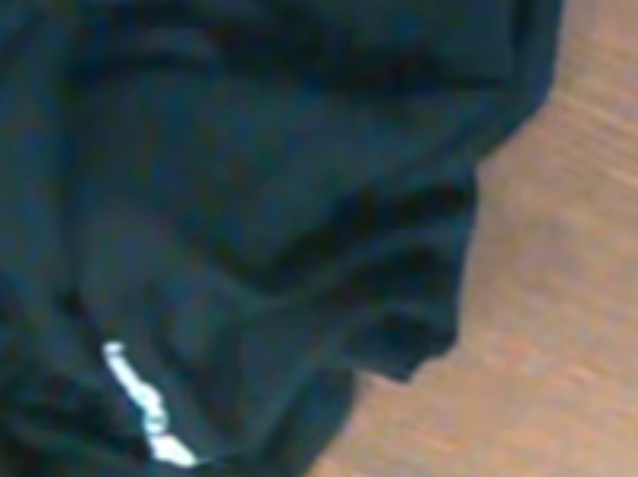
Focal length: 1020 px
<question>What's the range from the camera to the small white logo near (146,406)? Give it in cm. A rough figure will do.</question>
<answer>35 cm.</answer>
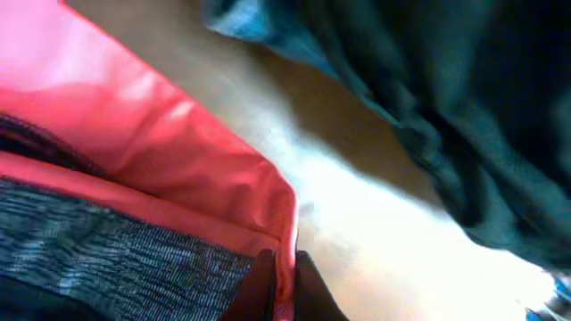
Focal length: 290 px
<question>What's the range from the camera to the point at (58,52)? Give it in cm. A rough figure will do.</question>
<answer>11 cm.</answer>
